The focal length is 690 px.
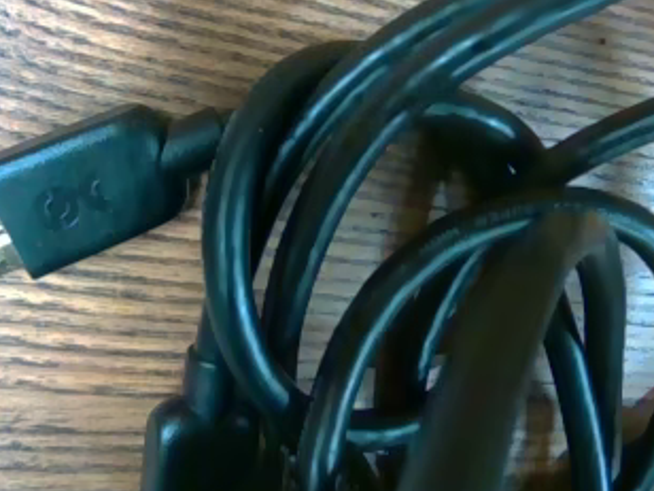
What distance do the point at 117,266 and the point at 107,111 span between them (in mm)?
20

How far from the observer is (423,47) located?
0.255 feet

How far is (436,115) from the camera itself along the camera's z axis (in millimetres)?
89

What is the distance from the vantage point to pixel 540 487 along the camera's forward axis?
0.128 meters

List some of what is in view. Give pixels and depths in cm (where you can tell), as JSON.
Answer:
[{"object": "plug", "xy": [62, 205], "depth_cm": 8.3}, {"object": "looped cables", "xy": [489, 109]}]

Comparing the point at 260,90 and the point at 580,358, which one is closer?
the point at 260,90

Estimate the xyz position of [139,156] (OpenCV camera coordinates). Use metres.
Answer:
(-0.023, -0.011, 0.084)

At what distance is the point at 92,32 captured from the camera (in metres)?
0.083

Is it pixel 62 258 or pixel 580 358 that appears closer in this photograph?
pixel 62 258

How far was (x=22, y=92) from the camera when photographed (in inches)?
3.24

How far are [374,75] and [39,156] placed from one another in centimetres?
4.1

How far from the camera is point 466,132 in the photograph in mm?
92

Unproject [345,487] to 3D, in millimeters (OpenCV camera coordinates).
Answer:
(2, 28, 79)

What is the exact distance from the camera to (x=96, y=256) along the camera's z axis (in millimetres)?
90

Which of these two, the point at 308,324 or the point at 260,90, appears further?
the point at 308,324

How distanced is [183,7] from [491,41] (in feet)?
0.126

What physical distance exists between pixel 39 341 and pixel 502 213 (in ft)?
0.203

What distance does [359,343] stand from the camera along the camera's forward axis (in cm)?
8.2
